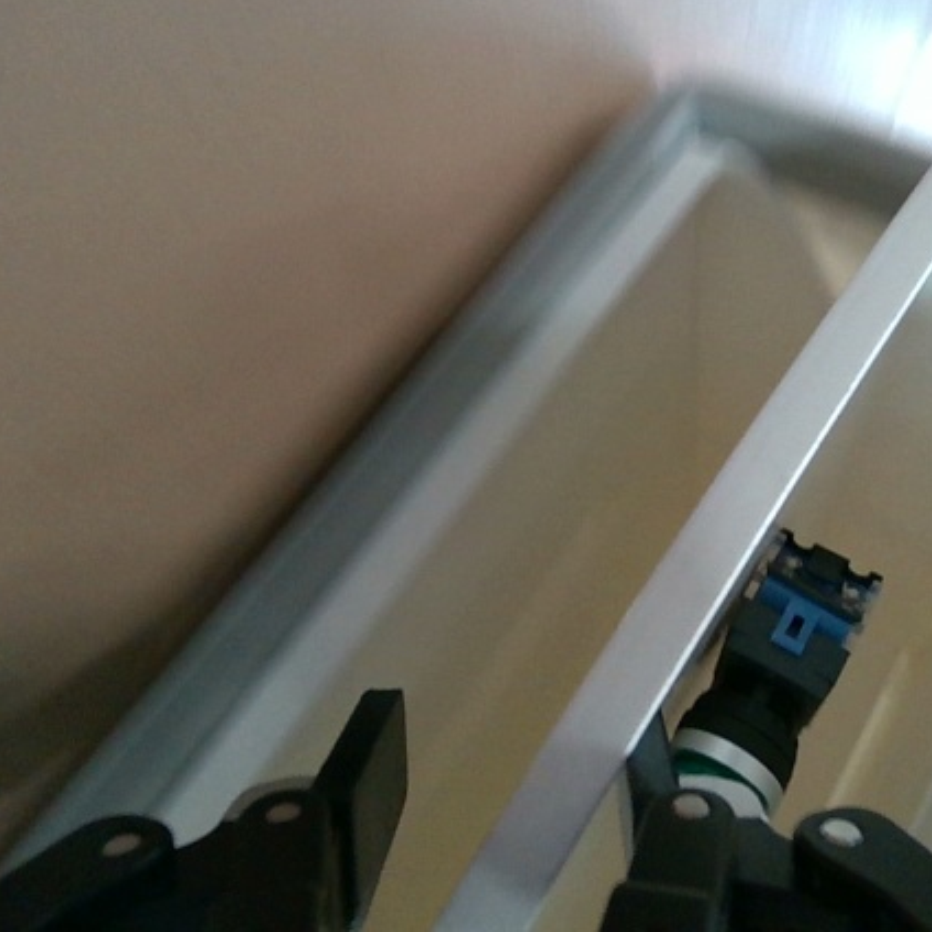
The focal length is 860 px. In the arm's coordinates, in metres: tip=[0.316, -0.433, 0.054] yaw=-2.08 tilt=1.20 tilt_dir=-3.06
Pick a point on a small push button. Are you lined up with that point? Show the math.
Small push button: at (803, 627)
Going straight down, the gripper lands at: (383, 645)
Gap right in the picture ≈ 0.056 m
Gap up in the picture ≈ -0.010 m (measured in the arm's xy plane; from this camera angle, the point appears above the landing spot)
Picture right, in the arm's axes = (cos(yaw), sin(yaw)) = (cos(-2.08), sin(-2.08)) = (-0.487, -0.873)
Picture up, in the arm's axes = (-sin(yaw), cos(yaw)) = (0.873, -0.487)
Move = gap right × picture right + gap up × picture up = 0.056 × (-0.487, -0.873) + (-0.010) × (0.873, -0.487) = (-0.036, -0.044) m
Target = tip + move = (0.316, -0.433) + (-0.036, -0.044) = (0.280, -0.477) m
Distance to move = √((-0.036)² + (-0.044)²) = 0.057 m
Lined up (within 0.02 m)? 0.057 ≥ 0.02, so no
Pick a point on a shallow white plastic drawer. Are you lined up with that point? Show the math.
Shallow white plastic drawer: at (842, 383)
Going straight down, the gripper lands at: (383, 645)
Gap right in the picture ≈ 0.075 m
Gap up in the picture ≈ 0.046 m
Picture right, in the arm's axes = (cos(yaw), sin(yaw)) = (cos(-2.08), sin(-2.08)) = (-0.487, -0.873)
Picture up, in the arm's axes = (-sin(yaw), cos(yaw)) = (0.873, -0.487)
Move = gap right × picture right + gap up × picture up = 0.075 × (-0.487, -0.873) + 0.046 × (0.873, -0.487) = (0.004, -0.088) m
Target = tip + move = (0.316, -0.433) + (0.004, -0.088) = (0.320, -0.521) m
Distance to move = √(0.004² + (-0.088)²) = 0.088 m
Lined up (within 0.02 m)? 0.088 ≥ 0.02, so no
